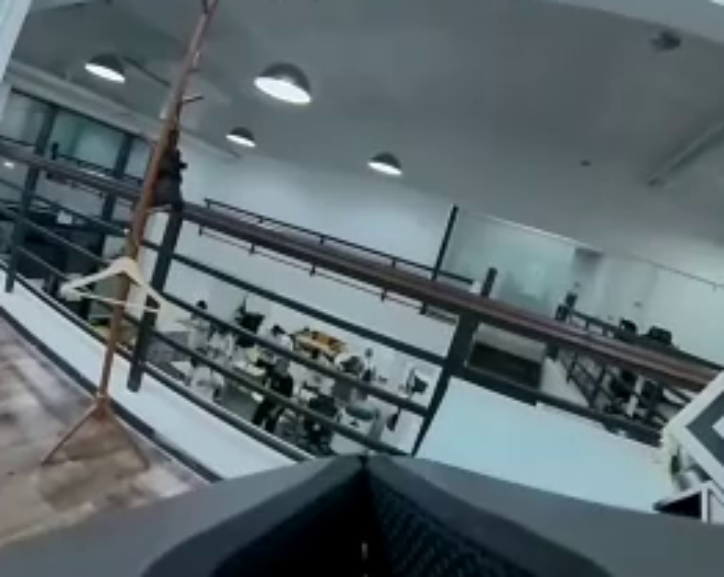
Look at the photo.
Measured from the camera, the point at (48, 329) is 2.0 meters away.
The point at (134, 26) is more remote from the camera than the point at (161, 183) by 3.4 meters.
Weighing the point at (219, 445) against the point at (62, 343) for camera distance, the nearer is the point at (219, 445).
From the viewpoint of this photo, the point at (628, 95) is 3.9 meters away.
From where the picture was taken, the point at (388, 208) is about 6.5 meters away.
